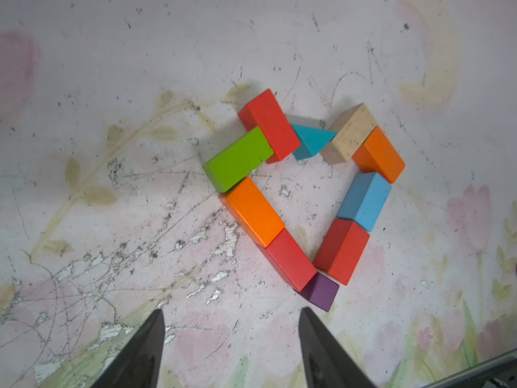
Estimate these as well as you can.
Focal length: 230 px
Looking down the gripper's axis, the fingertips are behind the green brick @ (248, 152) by 5.5 inches.
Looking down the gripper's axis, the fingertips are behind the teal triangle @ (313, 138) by 6.5 inches.
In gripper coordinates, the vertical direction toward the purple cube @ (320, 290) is down.
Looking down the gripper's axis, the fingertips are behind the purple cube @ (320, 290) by 4.1 inches.
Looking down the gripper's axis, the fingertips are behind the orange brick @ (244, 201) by 4.7 inches.
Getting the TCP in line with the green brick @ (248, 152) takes 0.6 inches to the right and 1.0 inches up.
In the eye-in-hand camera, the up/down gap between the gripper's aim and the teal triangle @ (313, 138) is 1.3 inches up.
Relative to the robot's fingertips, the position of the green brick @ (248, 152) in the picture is higher.
